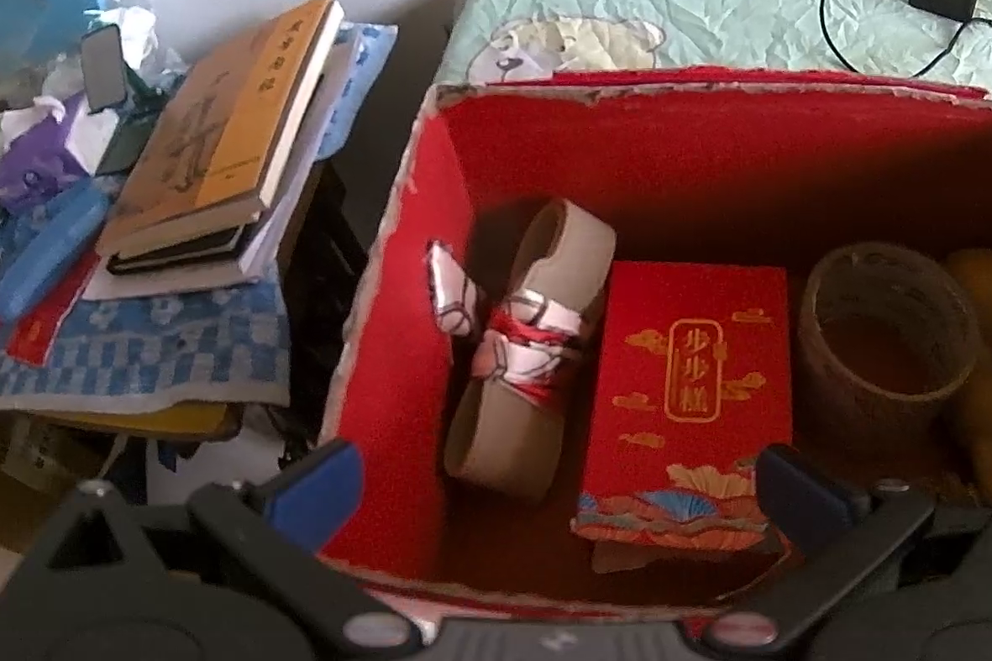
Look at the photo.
Quick check: width of the red box at 695,353? Tell me briefly.
Answer: Roughly 7.8 centimeters.
distance from camera to the red box at 695,353? Tell me briefly.
Answer: Roughly 25.1 centimeters.
